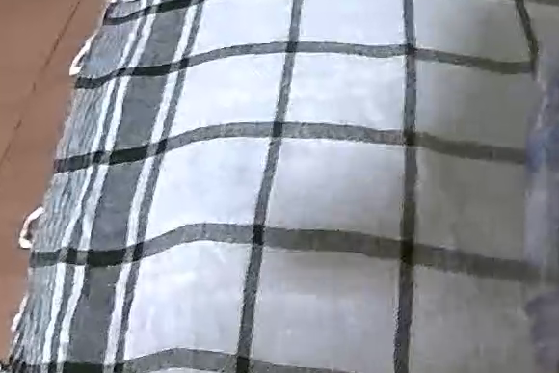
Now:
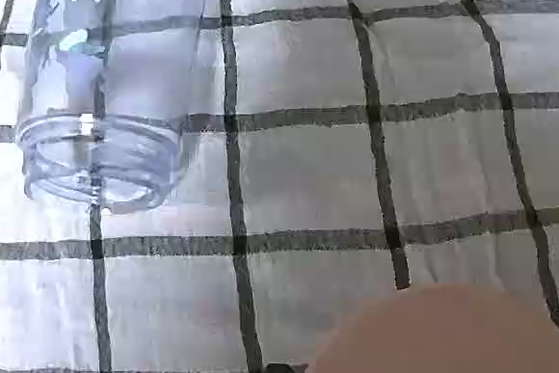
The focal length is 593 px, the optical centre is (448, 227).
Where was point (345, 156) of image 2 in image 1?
out of view
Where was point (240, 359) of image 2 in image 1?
out of view
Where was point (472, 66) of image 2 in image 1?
out of view
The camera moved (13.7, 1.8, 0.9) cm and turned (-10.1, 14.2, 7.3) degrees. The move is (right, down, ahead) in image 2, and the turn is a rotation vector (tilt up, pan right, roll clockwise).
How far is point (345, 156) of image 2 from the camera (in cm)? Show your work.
Match in image 1: out of view, so can't triangulate
Estimated depth: about 23.1 cm
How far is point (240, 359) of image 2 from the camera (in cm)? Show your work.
Match in image 1: out of view, so can't triangulate
Estimated depth: about 20.4 cm
